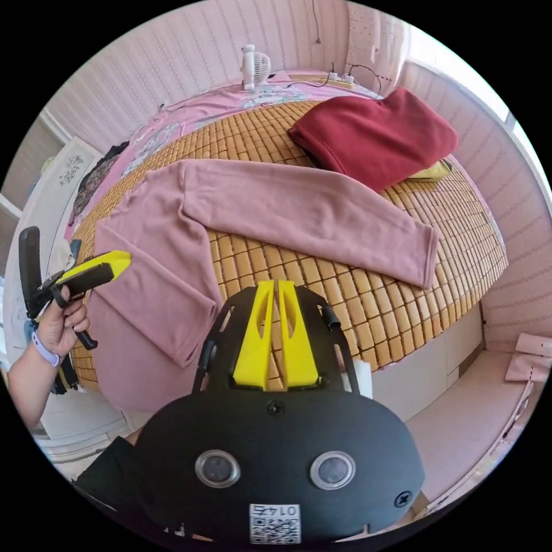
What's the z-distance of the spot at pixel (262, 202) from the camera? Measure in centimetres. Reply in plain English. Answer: The camera sees the spot at pixel (262, 202) at a depth of 25.4 cm.
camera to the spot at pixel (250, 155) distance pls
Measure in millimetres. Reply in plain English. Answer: The camera is separated from the spot at pixel (250, 155) by 305 mm.
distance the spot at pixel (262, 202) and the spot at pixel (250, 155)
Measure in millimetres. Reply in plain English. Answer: From the spot at pixel (262, 202) to the spot at pixel (250, 155) it is 172 mm.
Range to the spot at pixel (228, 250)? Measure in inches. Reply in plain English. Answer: The spot at pixel (228, 250) sits 10.0 in from the camera.
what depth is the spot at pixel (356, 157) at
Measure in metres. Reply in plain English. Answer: Measured from the camera, the spot at pixel (356, 157) is 0.191 m away.
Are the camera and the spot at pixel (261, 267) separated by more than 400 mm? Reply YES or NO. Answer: NO
